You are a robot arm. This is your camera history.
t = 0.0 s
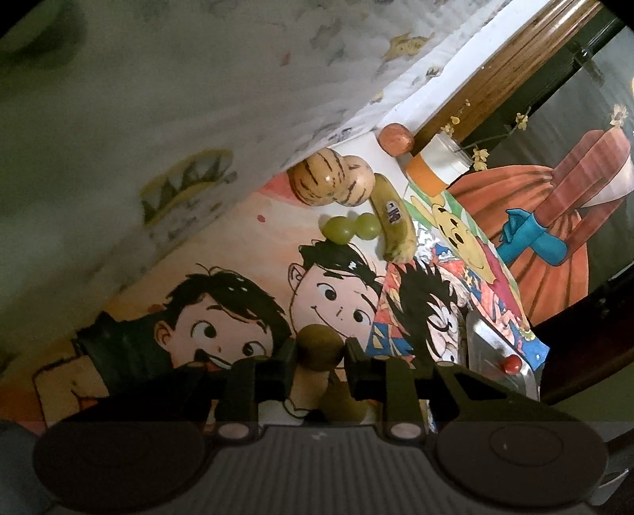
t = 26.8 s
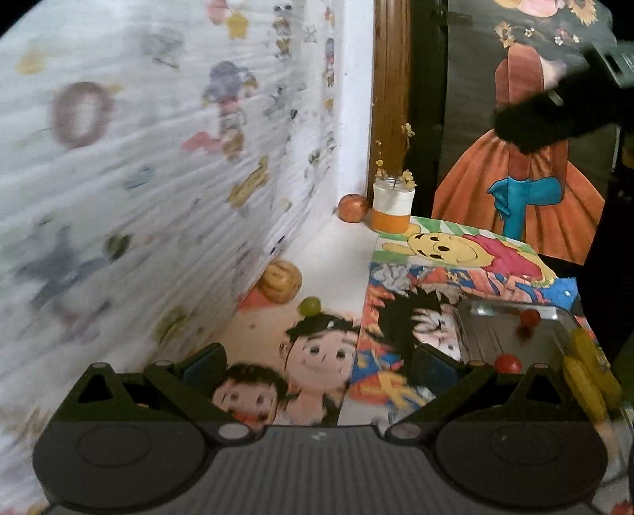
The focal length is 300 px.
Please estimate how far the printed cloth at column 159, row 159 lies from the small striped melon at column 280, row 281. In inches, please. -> 8.3
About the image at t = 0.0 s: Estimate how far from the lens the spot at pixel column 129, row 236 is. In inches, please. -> 2.6
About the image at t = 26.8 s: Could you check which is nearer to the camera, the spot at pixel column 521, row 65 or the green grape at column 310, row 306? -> green grape at column 310, row 306
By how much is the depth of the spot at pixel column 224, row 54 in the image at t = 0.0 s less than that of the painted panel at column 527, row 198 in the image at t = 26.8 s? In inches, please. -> 24.7
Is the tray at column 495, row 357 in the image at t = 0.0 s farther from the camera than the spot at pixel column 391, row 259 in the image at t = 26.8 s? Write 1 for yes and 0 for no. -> 0
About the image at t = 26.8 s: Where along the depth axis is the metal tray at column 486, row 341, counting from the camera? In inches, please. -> 11.8
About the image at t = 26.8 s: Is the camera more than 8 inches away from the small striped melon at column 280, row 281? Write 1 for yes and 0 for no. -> 1
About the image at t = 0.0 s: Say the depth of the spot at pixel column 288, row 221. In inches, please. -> 8.8
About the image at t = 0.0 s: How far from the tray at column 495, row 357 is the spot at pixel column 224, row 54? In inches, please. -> 15.8
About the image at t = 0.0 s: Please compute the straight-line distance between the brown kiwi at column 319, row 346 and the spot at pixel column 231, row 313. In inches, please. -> 2.0
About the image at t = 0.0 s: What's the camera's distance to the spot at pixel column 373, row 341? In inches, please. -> 8.3
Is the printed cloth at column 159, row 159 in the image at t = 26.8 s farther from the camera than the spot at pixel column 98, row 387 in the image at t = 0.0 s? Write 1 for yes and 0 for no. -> 1
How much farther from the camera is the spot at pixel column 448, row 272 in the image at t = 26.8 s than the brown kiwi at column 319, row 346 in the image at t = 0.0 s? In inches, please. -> 10.3
